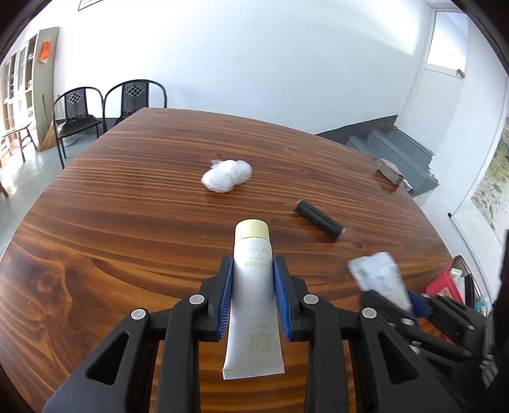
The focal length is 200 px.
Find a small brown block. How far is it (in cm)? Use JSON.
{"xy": [390, 172], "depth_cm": 55.5}
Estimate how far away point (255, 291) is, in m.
0.106
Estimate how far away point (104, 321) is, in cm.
11.8
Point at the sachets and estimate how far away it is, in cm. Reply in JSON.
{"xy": [379, 276], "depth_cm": 13.3}
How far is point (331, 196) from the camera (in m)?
0.359
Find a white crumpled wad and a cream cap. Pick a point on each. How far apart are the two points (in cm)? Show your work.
White crumpled wad: pixel (226, 175), depth: about 27.0 cm
Cream cap: pixel (252, 230), depth: about 13.9 cm
Offset in the image plane: about 7.3 cm
Depth offset = 27.0 - 13.9 = 13.1 cm
Straight-line distance = sqrt(offset in the image plane^2 + depth offset^2) = sqrt(7.3^2 + 13.1^2) = 15.0 cm
